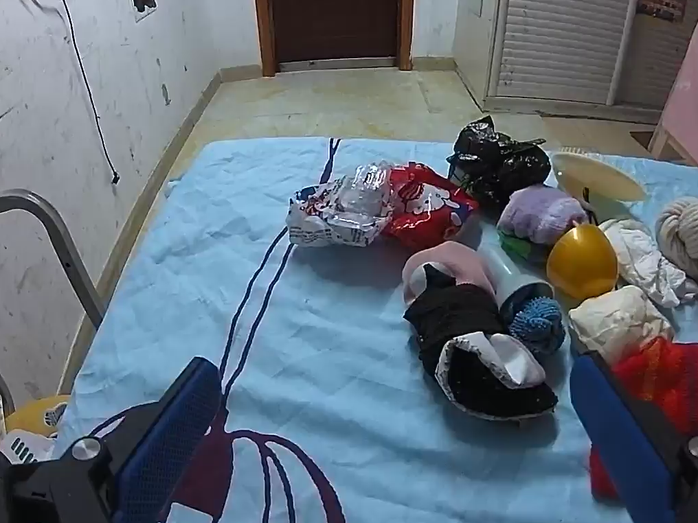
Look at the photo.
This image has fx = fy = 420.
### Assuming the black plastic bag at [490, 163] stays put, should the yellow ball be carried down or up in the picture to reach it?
up

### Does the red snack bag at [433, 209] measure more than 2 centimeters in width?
yes

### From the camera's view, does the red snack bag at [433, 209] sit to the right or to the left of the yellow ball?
left

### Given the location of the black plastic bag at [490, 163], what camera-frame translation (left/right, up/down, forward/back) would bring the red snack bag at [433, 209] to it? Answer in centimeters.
right: 4.3 centimeters, then up: 3.4 centimeters, then forward: 3.3 centimeters

